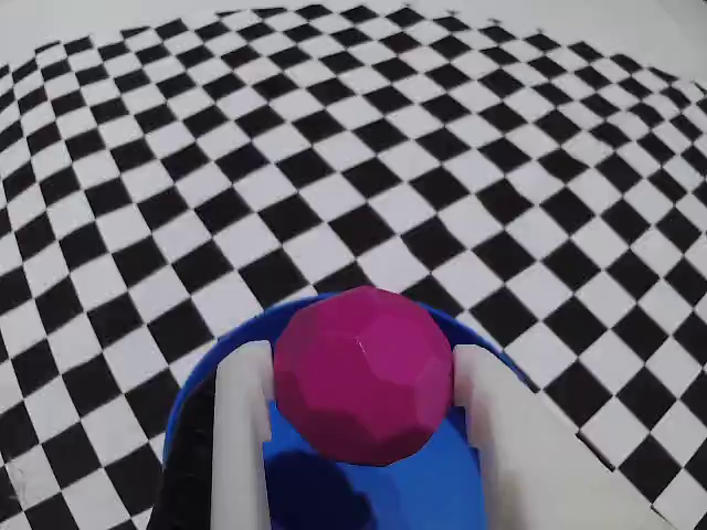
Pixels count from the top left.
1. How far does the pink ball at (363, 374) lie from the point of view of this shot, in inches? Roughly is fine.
4 in
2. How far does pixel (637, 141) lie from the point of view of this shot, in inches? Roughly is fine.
11 in
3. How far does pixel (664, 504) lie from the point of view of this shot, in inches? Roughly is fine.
7 in
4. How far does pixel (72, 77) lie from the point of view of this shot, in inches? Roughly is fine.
11 in
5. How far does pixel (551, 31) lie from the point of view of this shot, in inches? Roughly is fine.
14 in
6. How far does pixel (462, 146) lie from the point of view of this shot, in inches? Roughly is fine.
11 in
